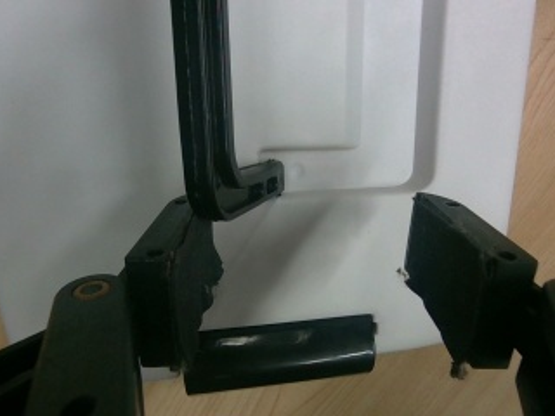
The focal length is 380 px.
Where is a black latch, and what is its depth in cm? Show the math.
Pixel: (283, 352)
Edges: (277, 324), (283, 381)
Size in pixels = √((283 - 277)² + (381 - 324)²) = 57 px
Physical size ≈ 2.0 cm
Depth = focal length × physical size / size in pixels = 380 × 2.0 / 57 = 13.3 cm
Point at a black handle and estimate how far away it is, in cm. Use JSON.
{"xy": [203, 122], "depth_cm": 6.7}
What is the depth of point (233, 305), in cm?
13.4
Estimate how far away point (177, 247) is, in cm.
7.4
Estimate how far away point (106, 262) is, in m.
0.121
